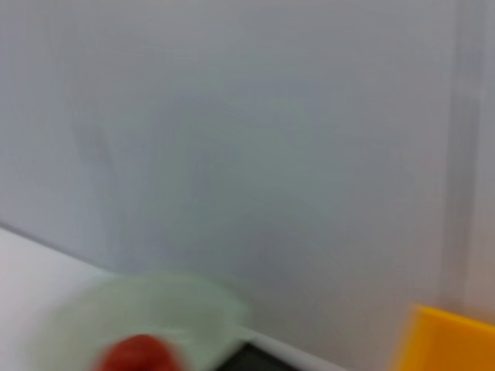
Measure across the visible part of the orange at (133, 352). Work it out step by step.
Physical size ~ 6.7 cm
Opposite edges: (104, 352), (175, 352)
Apparent size = 175 - 104 = 71 px
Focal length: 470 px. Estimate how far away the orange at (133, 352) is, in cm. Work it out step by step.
Distance from the camera = focal length * physical size / apparent size = 470 * 6.7 / 71 = 44.4 cm
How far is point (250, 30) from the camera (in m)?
0.38
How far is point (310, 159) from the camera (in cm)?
40.1
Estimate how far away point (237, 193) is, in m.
0.47
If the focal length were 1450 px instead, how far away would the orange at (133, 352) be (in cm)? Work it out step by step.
Distance from the camera = focal length * physical size / apparent size = 1450 * 6.7 / 71 = 136.8 cm
